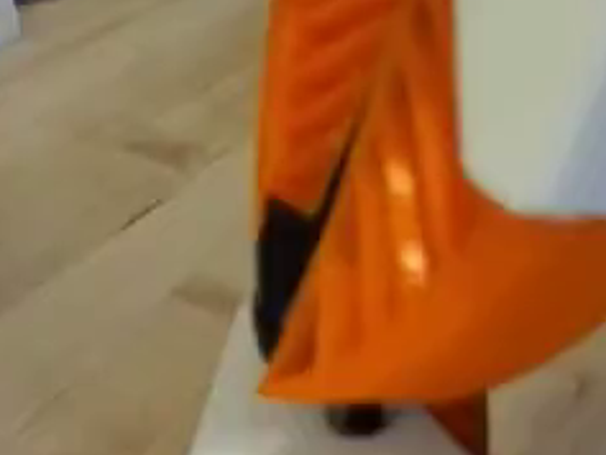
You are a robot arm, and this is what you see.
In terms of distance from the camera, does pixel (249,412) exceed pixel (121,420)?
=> no
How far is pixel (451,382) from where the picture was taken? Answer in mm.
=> 117
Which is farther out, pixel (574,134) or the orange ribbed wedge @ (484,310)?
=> orange ribbed wedge @ (484,310)
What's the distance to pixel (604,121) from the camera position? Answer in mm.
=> 86
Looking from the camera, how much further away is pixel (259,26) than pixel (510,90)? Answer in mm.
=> 477
